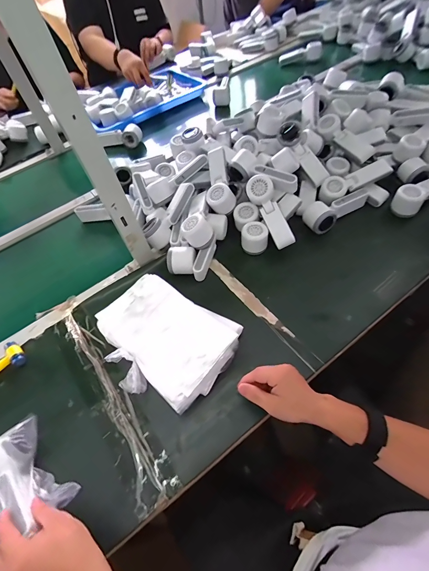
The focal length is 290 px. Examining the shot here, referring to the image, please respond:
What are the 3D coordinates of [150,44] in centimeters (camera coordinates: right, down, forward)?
(-29.1, -109.6, 133.3)

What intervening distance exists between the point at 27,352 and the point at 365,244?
74.3 cm

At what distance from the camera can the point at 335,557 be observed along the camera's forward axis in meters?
0.406

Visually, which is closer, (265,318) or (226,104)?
(265,318)

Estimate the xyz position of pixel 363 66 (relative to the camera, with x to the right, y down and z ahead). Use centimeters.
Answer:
(54.1, -79.9, 107.0)

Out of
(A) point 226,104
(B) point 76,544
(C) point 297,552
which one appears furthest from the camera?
(A) point 226,104

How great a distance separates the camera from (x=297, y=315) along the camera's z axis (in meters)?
0.579

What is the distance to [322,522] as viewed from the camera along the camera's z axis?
50.1cm

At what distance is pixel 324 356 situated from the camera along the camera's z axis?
1.820 feet

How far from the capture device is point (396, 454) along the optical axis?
39.3cm

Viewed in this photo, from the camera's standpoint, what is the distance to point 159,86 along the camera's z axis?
122.1cm

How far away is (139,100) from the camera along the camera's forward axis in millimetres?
1104

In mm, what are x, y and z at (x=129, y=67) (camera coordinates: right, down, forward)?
(-339, -874, 1176)

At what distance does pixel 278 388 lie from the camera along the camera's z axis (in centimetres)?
44.1

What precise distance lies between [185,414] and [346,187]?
0.602 m

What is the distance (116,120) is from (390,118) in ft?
2.904

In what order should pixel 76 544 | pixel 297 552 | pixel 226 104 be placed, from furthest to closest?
pixel 226 104 → pixel 297 552 → pixel 76 544

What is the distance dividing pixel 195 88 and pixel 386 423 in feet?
4.146

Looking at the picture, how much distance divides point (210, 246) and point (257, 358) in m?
0.254

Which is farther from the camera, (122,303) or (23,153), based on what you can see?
(23,153)

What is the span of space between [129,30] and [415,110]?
4.772 ft

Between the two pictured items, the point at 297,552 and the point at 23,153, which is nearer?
the point at 297,552

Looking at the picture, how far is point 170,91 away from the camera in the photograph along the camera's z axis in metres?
1.205
